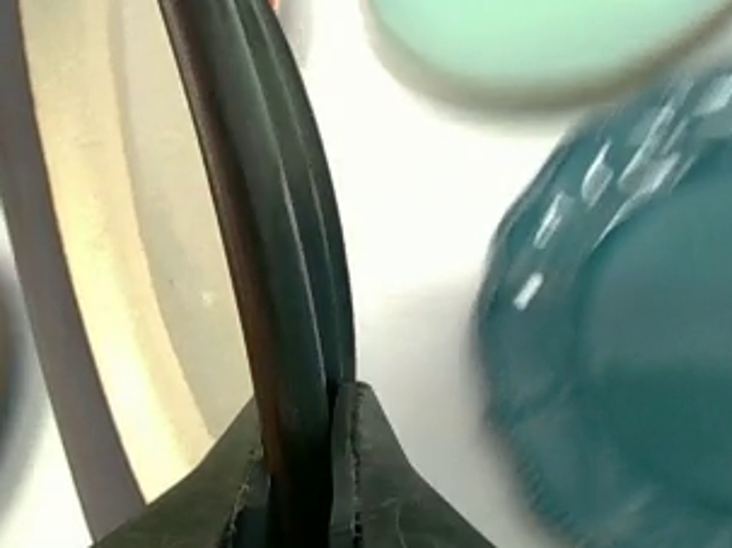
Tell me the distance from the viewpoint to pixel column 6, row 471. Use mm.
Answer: roughly 459 millimetres
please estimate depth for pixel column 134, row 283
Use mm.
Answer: roughly 232 millimetres
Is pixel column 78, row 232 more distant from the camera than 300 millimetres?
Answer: no
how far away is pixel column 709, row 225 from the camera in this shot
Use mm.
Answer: roughly 365 millimetres
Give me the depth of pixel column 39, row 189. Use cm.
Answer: roughly 24.6 centimetres
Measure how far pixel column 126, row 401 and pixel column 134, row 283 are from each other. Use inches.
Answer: roughly 1.3 inches
